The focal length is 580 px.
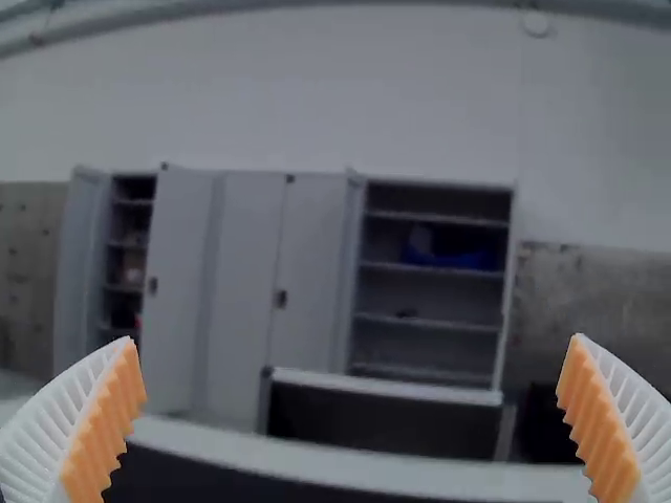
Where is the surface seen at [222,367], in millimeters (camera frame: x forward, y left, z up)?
(3839, 819, -716)

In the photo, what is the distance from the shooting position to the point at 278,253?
376.8 cm

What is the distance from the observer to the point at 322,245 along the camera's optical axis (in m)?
3.692

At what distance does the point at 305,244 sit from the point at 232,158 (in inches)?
38.04

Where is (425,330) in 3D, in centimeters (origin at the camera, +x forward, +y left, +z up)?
(387.9, -55.3, -46.2)

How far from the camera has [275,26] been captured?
414.1cm

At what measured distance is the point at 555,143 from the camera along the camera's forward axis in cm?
367.0

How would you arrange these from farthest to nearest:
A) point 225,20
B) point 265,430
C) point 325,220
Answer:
point 225,20, point 325,220, point 265,430

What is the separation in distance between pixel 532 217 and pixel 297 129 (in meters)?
1.755

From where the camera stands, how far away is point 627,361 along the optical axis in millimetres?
3600

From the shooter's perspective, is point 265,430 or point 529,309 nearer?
point 265,430

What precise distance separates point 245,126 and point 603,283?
282.1 cm

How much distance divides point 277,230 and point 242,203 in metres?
0.320

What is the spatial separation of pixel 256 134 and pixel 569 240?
7.724ft

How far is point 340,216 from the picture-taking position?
3673 mm

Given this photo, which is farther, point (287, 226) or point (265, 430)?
point (287, 226)

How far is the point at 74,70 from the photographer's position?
182.60 inches

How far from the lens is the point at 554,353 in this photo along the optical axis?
3.756 m

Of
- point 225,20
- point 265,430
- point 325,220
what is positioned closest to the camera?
point 265,430

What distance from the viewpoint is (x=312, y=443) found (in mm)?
1739

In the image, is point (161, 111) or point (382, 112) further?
point (161, 111)

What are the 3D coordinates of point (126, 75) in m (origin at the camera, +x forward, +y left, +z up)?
(4.465, 1.878, 1.615)

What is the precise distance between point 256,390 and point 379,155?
178.3cm
